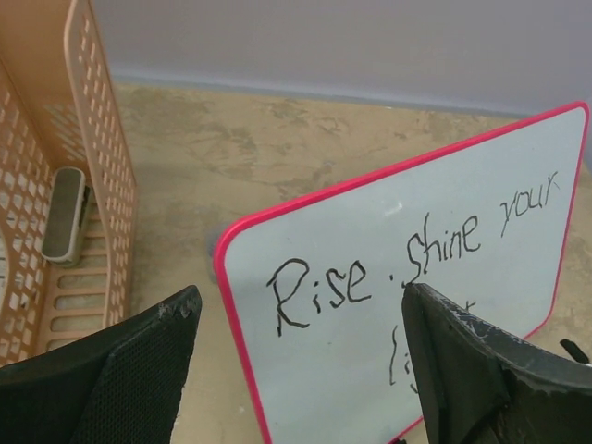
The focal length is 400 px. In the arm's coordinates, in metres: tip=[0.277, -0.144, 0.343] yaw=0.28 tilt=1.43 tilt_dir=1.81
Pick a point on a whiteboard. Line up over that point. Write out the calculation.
Whiteboard: pixel (450, 221)
Going straight down, the gripper lands at: (260, 385)
Error right in the picture: about 0.144 m
Error up in the picture: about 0.131 m
Picture right, in the arm's axes = (cos(yaw), sin(yaw)) = (cos(0.28), sin(0.28)) = (0.961, 0.276)
Picture up, in the arm's axes = (-sin(yaw), cos(yaw)) = (-0.276, 0.961)
Move = error right * picture right + error up * picture up = 0.144 * (0.961, 0.276) + 0.131 * (-0.276, 0.961) = (0.102, 0.166) m
New position = tip + move = (0.277, -0.144) + (0.102, 0.166) = (0.379, 0.022) m
Length of the move = sqrt(0.102^2 + 0.166^2) = 0.195 m
Lined up already (within 0.02 m)? 0.195 >= 0.02, so no
